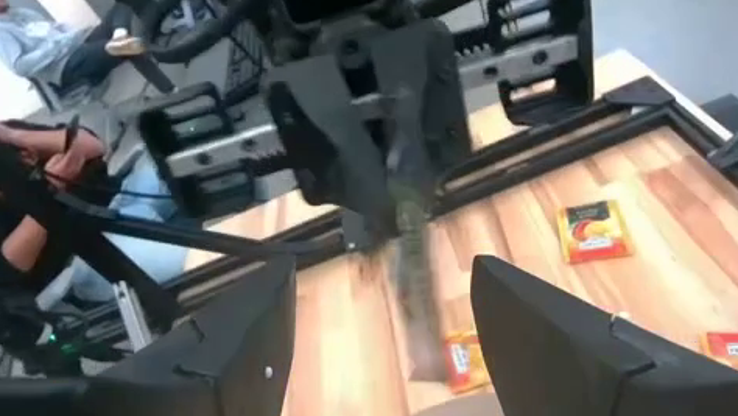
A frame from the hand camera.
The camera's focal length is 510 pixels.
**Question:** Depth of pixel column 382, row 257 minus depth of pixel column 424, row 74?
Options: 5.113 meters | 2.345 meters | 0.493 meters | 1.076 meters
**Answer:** 0.493 meters

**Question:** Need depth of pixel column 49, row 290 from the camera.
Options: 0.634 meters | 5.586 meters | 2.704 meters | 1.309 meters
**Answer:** 1.309 meters

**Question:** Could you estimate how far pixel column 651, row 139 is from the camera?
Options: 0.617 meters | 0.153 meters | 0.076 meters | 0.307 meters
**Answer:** 0.617 meters

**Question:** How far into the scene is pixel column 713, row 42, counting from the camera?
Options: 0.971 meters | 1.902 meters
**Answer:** 1.902 meters

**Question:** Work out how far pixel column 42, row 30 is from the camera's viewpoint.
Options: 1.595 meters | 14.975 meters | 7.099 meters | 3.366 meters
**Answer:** 3.366 meters

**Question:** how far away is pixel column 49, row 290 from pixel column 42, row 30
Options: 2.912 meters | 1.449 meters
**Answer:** 2.912 meters

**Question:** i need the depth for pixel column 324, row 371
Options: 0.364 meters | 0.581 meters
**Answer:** 0.581 meters

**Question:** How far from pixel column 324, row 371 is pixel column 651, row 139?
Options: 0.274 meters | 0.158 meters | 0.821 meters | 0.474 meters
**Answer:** 0.474 meters

